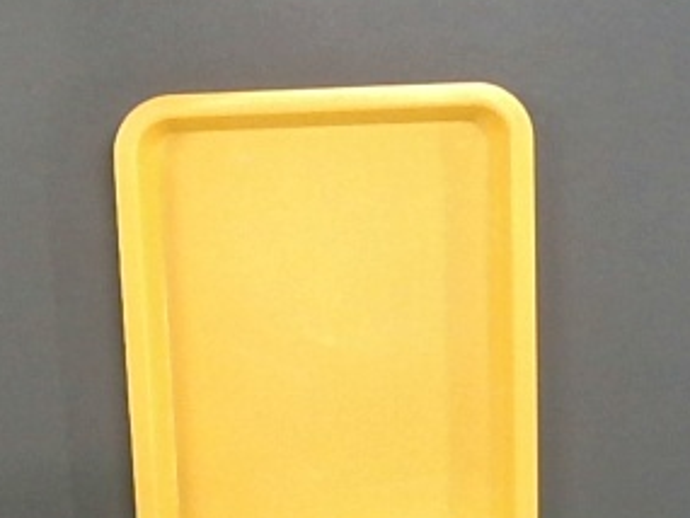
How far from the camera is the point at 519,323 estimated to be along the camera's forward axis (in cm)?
62.0

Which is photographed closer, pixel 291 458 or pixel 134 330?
pixel 134 330

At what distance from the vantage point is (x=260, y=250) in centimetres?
62.2

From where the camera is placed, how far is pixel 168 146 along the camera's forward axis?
0.607 metres

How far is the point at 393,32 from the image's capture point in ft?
2.015

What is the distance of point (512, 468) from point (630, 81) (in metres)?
0.268

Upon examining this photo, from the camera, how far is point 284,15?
0.606m

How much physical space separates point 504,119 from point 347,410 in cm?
21.9

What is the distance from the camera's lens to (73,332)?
619 mm

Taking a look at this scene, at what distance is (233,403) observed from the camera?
2.080ft

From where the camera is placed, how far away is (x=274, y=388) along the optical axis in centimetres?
63.6

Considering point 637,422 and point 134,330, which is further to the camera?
point 637,422

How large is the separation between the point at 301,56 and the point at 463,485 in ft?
1.021

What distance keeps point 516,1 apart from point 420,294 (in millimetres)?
202

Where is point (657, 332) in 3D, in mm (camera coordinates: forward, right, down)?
(656, 210, 50)

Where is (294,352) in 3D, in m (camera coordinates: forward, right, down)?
(0.633, -0.035, 0.063)

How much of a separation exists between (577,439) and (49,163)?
1.324 feet

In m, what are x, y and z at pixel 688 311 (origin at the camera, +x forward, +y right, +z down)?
(0.656, 0.231, 0.035)

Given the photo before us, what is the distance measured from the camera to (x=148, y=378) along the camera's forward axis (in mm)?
609

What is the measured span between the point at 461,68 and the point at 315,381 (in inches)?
9.01

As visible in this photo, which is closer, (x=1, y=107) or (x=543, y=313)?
(x=1, y=107)
